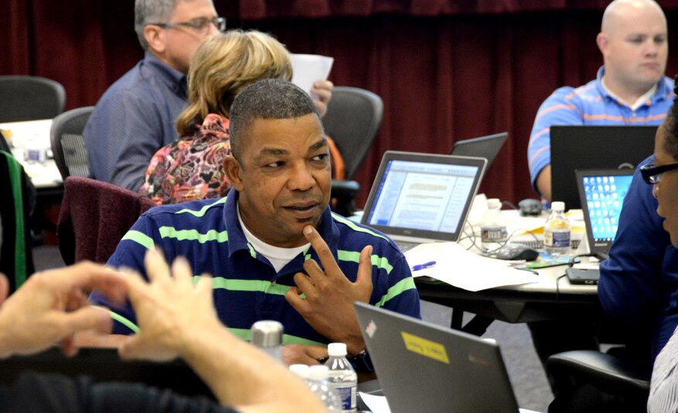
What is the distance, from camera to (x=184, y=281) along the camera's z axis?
1.06m

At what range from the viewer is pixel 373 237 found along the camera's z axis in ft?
6.65

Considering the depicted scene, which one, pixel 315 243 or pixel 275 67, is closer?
pixel 315 243

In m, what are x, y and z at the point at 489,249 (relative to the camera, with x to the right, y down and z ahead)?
(0.51, 0.15, 3.26)

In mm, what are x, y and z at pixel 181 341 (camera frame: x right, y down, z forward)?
(-164, 141, 1018)

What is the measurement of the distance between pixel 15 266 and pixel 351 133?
2223mm

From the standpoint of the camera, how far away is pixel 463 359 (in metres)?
1.24

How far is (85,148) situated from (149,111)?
0.30m

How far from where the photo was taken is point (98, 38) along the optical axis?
6190 mm

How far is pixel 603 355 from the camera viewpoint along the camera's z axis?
2.33 meters

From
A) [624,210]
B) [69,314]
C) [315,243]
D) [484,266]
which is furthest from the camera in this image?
[484,266]

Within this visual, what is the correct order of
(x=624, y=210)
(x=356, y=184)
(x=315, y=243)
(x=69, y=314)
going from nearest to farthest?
(x=69, y=314)
(x=315, y=243)
(x=624, y=210)
(x=356, y=184)

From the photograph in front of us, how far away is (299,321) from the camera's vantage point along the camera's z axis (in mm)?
1972

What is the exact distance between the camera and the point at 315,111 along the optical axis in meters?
2.03

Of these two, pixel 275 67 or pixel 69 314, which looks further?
pixel 275 67

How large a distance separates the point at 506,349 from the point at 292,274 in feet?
8.58

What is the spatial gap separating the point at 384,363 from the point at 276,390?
417mm

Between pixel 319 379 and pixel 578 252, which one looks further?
pixel 578 252

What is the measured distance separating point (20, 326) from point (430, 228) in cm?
232

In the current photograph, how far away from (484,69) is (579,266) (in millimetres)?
3344

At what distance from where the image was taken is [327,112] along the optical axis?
4.74 metres

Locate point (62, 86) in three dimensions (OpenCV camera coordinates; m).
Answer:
(-1.73, -0.75, 6.11)

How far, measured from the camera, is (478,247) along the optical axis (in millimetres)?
3287
